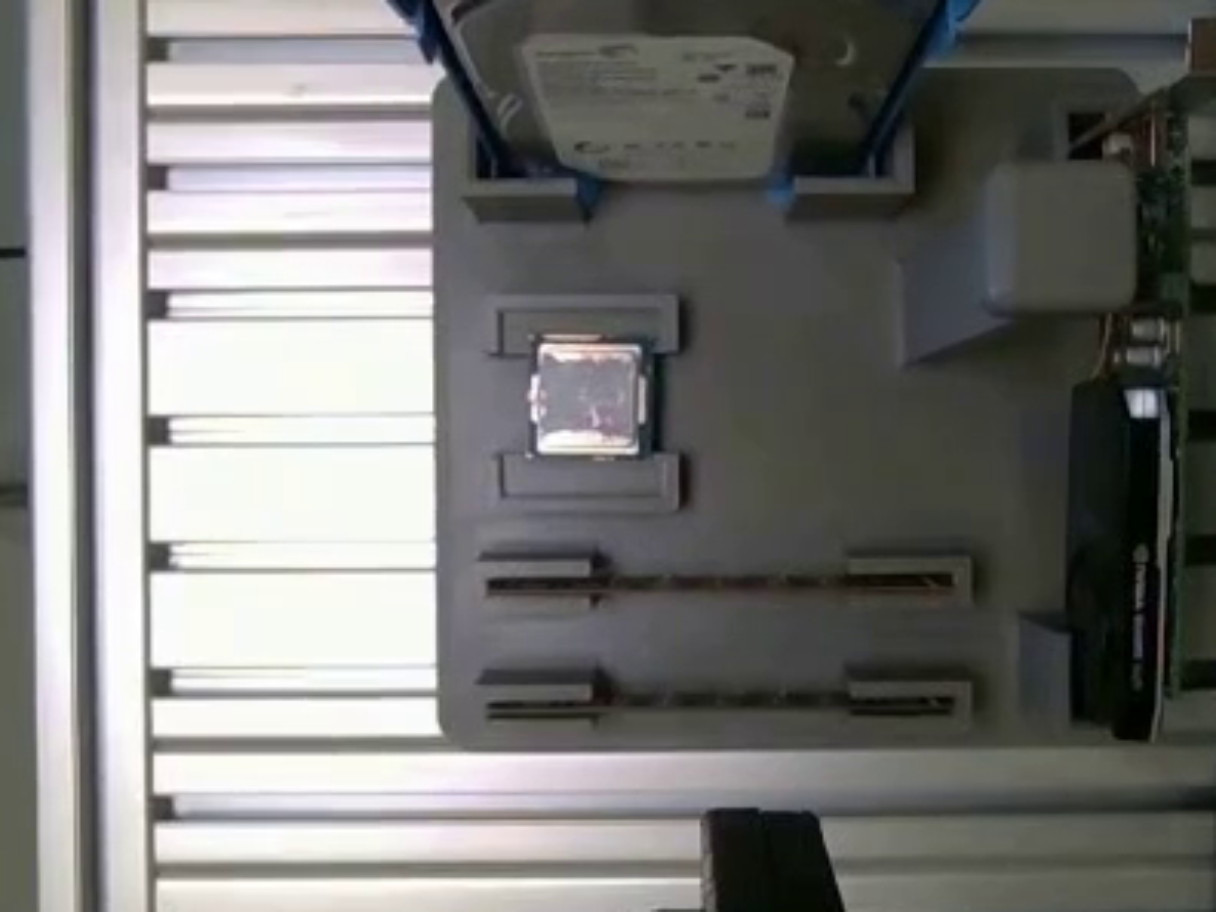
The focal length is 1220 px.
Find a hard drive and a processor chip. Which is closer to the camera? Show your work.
Hard drive: at (680, 32), depth ≈ 24.7 cm
Processor chip: at (591, 382), depth ≈ 35.8 cm
Comparison: 24.7 < 35.8
Closer: hard drive
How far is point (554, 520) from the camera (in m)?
0.366
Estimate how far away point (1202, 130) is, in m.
0.379
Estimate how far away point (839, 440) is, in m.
0.370
